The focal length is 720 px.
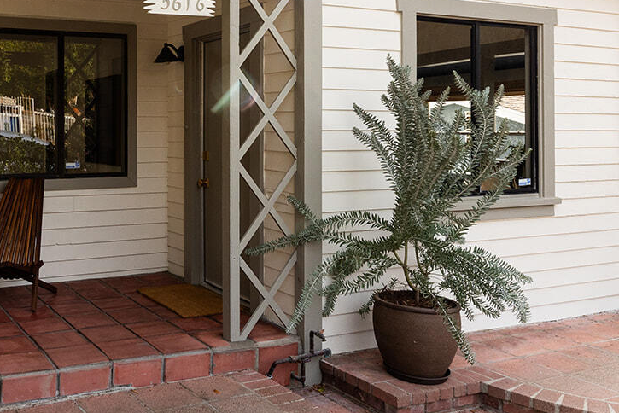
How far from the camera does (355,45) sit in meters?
4.51

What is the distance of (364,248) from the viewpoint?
4128 mm

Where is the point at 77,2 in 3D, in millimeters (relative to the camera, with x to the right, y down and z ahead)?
(-1926, -1689, 5671)

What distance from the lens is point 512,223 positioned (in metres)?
5.35

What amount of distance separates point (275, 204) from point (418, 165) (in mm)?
1063

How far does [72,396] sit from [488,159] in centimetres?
262

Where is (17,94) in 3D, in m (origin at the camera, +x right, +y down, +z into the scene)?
(-2.36, -0.91, 5.54)

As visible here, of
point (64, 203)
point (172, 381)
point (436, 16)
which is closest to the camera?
point (172, 381)

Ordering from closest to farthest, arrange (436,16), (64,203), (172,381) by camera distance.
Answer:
(172,381), (436,16), (64,203)

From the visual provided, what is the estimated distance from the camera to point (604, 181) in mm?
5840

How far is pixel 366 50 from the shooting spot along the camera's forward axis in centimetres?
457

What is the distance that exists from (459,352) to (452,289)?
0.86 m

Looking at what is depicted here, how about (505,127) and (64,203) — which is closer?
(505,127)

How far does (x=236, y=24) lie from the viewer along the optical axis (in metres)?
4.10

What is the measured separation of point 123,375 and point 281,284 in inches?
46.2

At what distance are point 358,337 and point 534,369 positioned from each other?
1.03 m

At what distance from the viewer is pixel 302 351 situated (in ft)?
14.5

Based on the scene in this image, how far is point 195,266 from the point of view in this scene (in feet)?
19.2

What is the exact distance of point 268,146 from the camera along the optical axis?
4.79 m

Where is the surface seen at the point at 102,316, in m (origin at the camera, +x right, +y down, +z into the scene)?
(-1.42, 0.74, 4.84)

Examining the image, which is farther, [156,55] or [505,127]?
[156,55]

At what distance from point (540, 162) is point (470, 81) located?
84 centimetres

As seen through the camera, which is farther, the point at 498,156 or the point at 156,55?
the point at 156,55
